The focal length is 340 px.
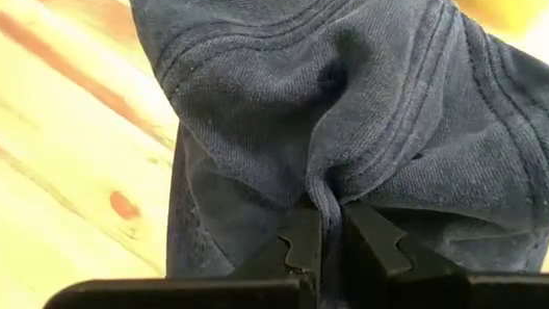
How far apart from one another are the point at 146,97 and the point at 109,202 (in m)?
0.100

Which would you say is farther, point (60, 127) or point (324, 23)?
point (60, 127)

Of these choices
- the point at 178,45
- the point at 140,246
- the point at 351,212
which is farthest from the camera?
the point at 140,246

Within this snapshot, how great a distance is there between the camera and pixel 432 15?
0.321 ft

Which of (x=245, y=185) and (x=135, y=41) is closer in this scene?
(x=245, y=185)

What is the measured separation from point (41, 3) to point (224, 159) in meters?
0.342

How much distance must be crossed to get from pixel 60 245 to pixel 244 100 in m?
0.304

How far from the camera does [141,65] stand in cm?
31.1

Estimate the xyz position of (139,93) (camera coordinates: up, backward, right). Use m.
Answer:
(0.055, -0.311, -0.121)

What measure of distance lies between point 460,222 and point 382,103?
0.157 ft

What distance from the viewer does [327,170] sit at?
91 mm

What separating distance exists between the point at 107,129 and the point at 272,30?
258mm

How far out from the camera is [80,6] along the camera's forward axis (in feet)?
1.071

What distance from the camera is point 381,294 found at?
0.062 meters

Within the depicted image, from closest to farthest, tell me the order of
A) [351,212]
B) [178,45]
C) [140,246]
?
[351,212] → [178,45] → [140,246]

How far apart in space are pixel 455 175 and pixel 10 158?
15.27 inches

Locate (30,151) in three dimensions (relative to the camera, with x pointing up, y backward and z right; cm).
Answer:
(0.3, -33.3, -22.9)

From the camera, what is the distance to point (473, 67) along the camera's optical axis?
10.2 centimetres

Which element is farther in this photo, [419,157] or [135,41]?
[135,41]

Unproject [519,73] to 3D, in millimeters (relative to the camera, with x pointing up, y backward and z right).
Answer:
(25, -99, 77)

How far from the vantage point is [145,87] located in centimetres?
31.0

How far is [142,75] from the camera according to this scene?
31.0cm

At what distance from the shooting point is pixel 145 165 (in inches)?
12.10
